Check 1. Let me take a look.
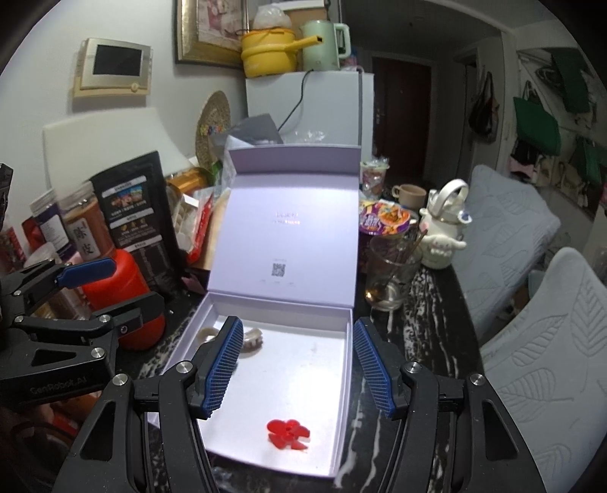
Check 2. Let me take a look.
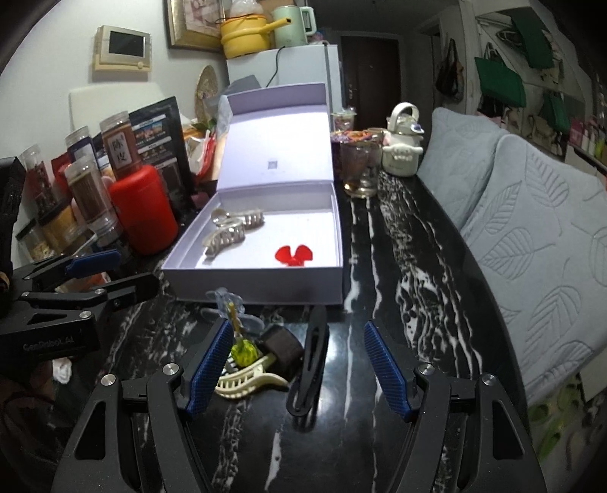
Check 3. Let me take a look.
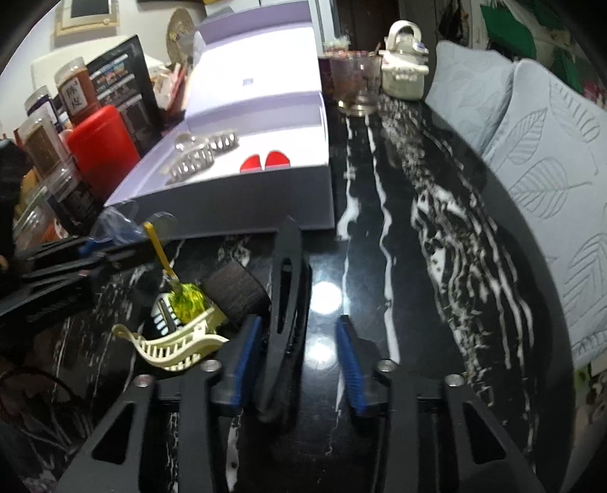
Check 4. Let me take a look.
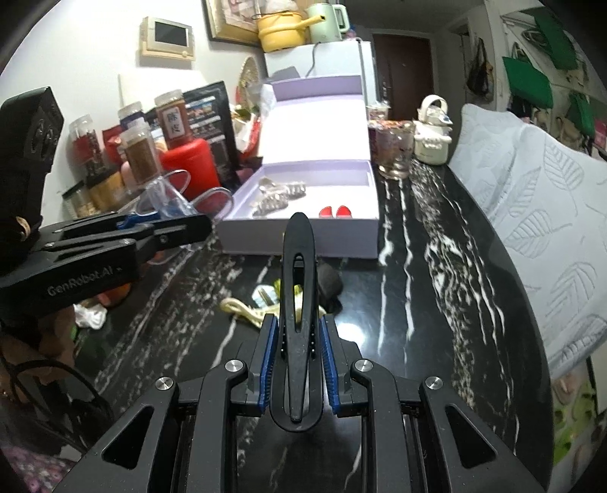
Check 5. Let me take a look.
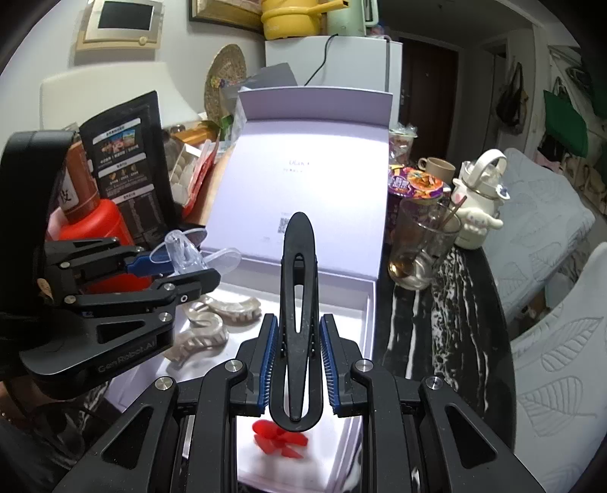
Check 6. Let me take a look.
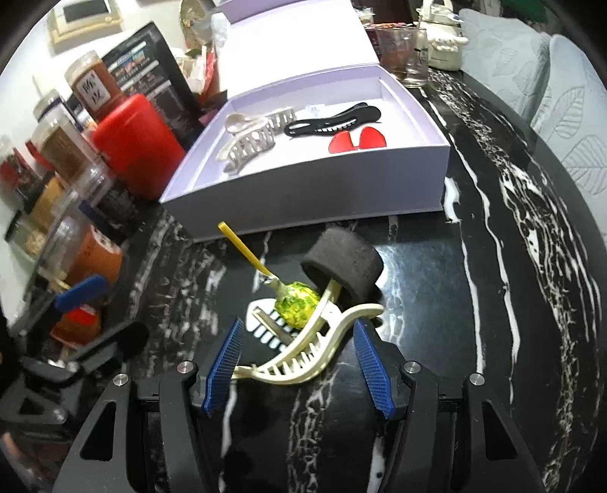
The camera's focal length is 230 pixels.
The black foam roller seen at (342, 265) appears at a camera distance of 11.6 cm.
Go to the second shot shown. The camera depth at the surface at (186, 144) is 47.2 cm.
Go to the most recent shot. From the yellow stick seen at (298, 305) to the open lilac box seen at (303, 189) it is 7.6 cm.
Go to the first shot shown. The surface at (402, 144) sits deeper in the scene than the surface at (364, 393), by 281.0 cm.
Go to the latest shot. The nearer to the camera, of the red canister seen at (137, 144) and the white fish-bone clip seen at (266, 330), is the white fish-bone clip.
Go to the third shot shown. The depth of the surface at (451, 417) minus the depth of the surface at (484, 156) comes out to -25.7 cm.
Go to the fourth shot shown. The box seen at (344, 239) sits 28.3 cm from the camera.
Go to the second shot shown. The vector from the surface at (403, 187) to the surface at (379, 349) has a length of 50.2 cm.
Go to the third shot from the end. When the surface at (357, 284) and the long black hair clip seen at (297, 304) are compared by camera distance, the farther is the surface at (357, 284).
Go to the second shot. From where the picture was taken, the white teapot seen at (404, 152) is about 47.6 cm away.
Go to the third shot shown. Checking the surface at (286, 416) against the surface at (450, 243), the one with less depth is the surface at (286, 416).
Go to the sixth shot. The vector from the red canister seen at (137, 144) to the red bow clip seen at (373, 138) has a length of 28.6 cm.
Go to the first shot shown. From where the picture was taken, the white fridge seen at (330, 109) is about 75.2 cm away.
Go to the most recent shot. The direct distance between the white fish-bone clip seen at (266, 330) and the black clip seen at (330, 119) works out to 22.1 cm.
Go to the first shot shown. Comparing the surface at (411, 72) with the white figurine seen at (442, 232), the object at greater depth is the surface at (411, 72).
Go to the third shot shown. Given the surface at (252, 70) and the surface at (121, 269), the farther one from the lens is the surface at (252, 70).
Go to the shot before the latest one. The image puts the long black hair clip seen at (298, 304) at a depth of 12.1 cm.
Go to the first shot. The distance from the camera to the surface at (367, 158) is 68.5 cm.
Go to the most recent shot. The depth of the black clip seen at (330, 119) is 22.4 cm.
